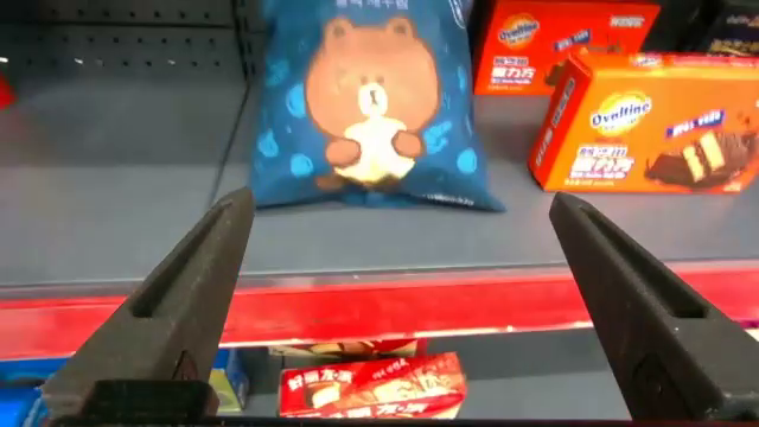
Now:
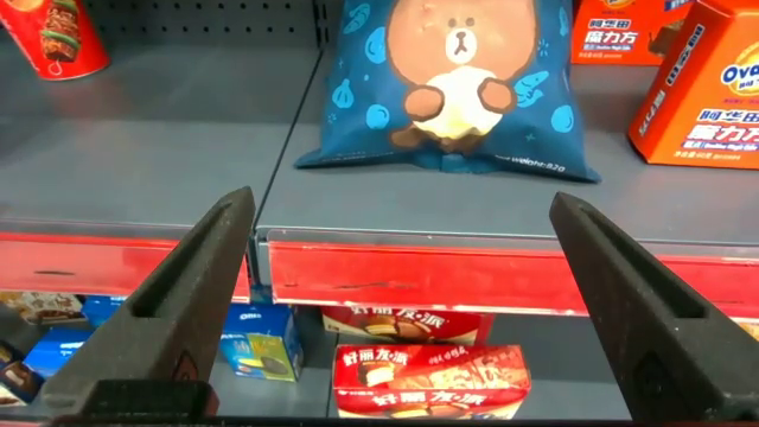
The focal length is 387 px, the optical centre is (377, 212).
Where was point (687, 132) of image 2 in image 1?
[571, 165]
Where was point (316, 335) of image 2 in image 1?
[260, 361]
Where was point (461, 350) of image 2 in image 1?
[402, 362]
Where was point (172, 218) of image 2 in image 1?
[99, 274]
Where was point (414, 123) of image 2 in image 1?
[336, 171]
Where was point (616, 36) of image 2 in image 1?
[517, 71]
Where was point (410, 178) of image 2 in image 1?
[338, 216]
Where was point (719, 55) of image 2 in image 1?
[586, 105]
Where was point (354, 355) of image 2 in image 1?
[299, 378]
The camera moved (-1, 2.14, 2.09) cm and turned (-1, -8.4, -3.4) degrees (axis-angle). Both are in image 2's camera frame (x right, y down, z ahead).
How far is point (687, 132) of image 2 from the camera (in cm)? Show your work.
Same point in image 1: (571, 165)
Lens distortion: small
With the camera's turn undone = (571, 165) rotated by (1, 8.4, 3.4) degrees = (652, 168)
Parallax in y = 168 − 132 = 36 px
Pixels from centre = 168 − 212 = -44 px
Depth = (focal length × move down − pixels from centre × move ahead) / parallax = (387 × 2.14 − (-44) × 2.09) / 36 = (828.18 − (-91.96)) / 36 = 920.14 / 36 = 25.6 cm
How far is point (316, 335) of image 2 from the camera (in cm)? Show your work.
Same point in image 1: (260, 361)
Lens distortion: small
With the camera's turn undone = (260, 361) rotated by (1, 8.4, 3.4) degrees = (312, 343)
Parallax in y = 343 − 335 = 8 px, too small to triangulate
Depth ≈ 61.3 cm
